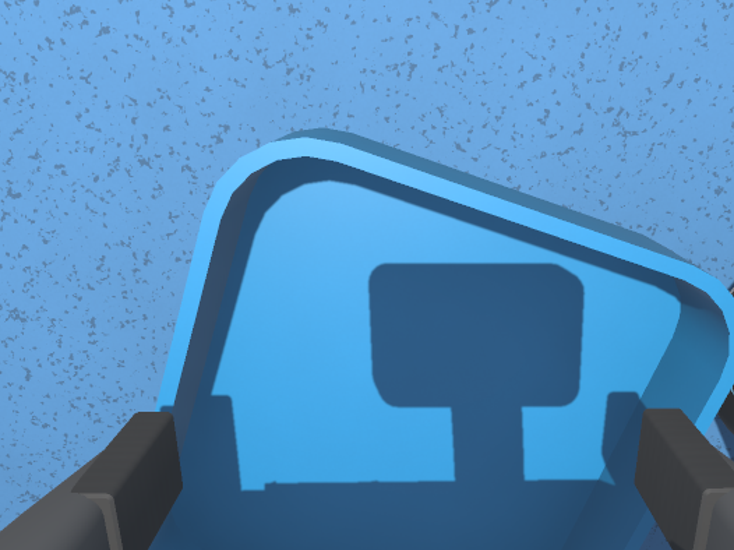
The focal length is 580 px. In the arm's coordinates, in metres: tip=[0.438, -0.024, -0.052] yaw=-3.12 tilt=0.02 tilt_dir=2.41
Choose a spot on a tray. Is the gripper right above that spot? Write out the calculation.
Tray: pixel (419, 385)
Going straight down, the gripper lands at: (406, 368)
Offset right in the image ≈ 0.004 m
Offset up in the image ≈ -0.005 m
Image right, in the arm's axes = (cos(yaw), sin(yaw)) = (cos(-3.12), sin(-3.12)) = (-1.000, -0.022)
Image up, in the arm's axes = (-sin(yaw), cos(yaw)) = (0.022, -1.000)
Move = offset right · image right + offset up · image up = 0.004 · (-1.000, -0.022) + (-0.005) · (0.022, -1.000) = (-0.004, 0.005) m
Target = tip + move = (0.438, -0.024) + (-0.004, 0.005) = (0.434, -0.019) m
Length of the move = √((-0.004)² + 0.005²) = 0.006 m
Lined up (within 0.02 m)? 0.006 < 0.02, so yes
